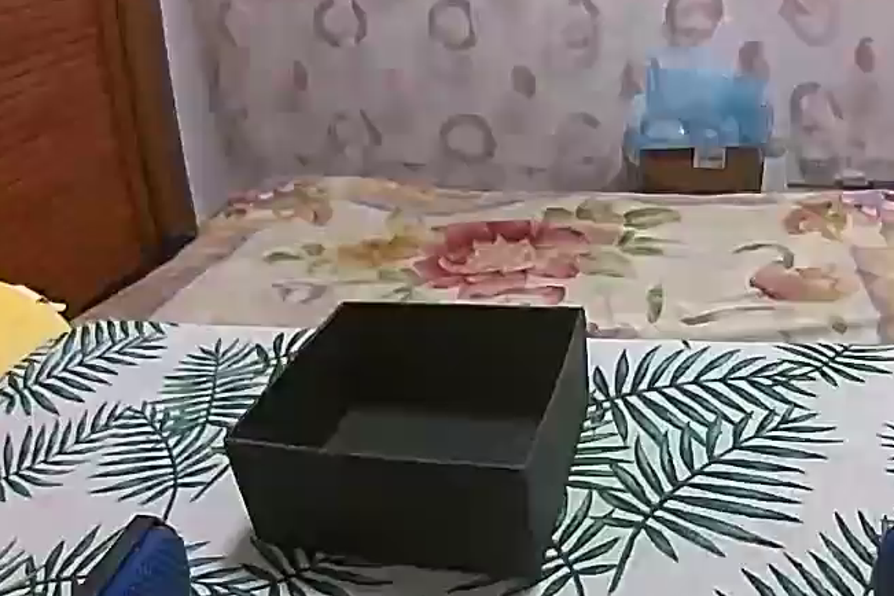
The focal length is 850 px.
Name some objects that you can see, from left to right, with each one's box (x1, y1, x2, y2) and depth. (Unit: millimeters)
black box: [225, 302, 588, 577], 415 mm
blue plastic bag: [629, 60, 772, 157], 2123 mm

